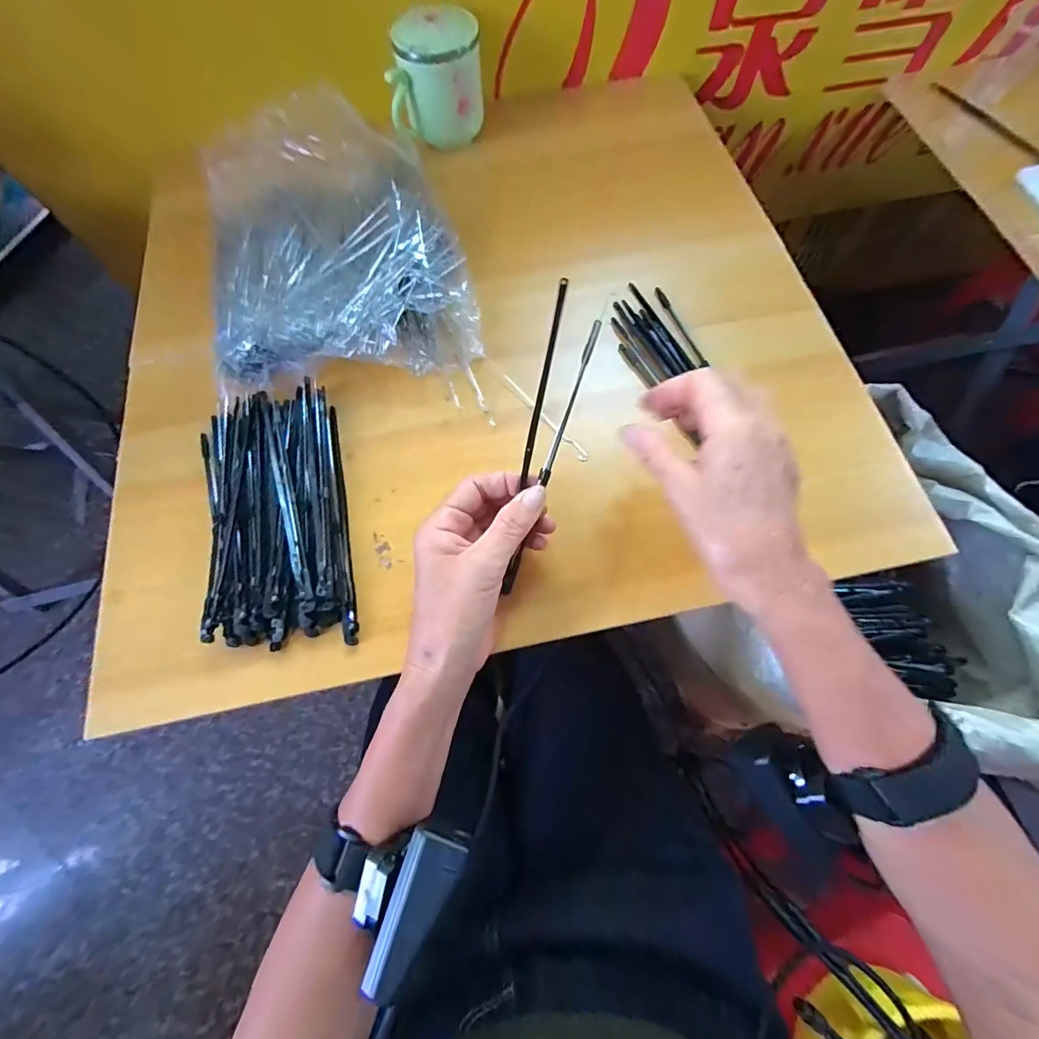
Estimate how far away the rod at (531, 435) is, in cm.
26.6
